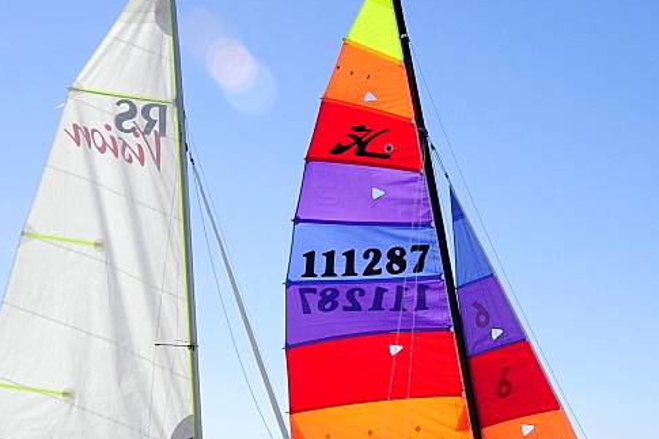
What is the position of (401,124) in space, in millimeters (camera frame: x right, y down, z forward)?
(1107, -1434, 15111)

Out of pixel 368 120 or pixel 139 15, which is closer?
pixel 139 15

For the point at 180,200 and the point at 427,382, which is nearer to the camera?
the point at 180,200

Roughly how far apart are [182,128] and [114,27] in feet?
4.55

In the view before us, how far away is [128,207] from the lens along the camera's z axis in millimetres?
11759

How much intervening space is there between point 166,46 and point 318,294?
4467 millimetres

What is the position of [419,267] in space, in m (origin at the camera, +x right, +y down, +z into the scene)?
(1.33, 0.70, 14.50)

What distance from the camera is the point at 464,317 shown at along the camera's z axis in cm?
1414

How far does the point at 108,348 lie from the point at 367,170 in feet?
16.9

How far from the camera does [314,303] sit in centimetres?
1485

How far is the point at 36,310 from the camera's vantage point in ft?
37.8

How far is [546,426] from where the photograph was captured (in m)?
13.4

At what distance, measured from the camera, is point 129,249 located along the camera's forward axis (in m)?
11.7

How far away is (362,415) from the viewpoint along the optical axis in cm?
1435

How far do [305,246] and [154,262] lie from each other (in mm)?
3752

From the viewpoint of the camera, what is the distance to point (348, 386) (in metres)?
14.5

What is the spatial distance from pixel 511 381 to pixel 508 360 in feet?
1.00

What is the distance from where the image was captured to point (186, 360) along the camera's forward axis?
37.4ft

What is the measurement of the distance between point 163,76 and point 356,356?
4.99 metres

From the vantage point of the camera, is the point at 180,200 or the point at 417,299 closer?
the point at 180,200

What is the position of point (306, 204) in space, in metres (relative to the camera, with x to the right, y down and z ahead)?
(-0.33, -0.21, 15.05)
